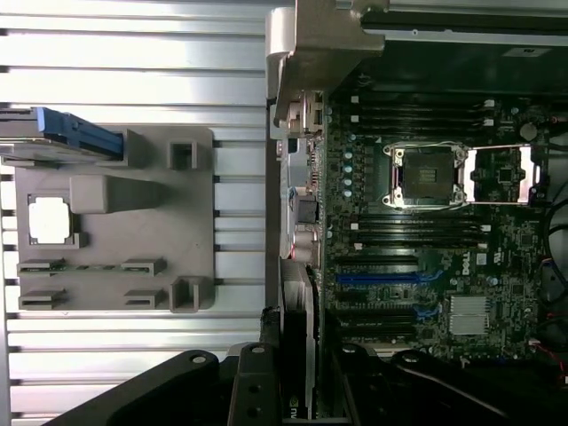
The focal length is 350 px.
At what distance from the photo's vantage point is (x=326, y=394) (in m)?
0.119

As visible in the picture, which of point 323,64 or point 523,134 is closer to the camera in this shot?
point 323,64

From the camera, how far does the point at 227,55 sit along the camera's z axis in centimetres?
39.2

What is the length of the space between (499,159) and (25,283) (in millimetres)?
555

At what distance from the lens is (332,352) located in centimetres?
11.2

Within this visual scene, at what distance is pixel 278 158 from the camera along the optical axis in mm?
374

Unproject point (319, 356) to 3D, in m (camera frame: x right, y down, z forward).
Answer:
(0.013, 0.048, 0.120)

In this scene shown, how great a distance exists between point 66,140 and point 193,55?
0.630ft

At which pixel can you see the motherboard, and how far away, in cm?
(425, 231), 39.2 cm

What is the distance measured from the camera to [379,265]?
1.288 ft

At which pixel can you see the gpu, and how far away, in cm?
[298,327], 12.4 cm

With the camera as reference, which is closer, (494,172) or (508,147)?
(508,147)

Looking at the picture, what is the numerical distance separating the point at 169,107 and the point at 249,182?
123 millimetres

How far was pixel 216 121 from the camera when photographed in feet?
1.301

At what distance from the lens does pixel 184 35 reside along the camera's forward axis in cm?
38.9

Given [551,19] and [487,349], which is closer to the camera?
[551,19]

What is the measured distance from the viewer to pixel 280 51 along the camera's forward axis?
0.232m

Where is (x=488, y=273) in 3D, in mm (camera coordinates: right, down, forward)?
(236, 65, 399)

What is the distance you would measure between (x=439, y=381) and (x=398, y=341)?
337 millimetres
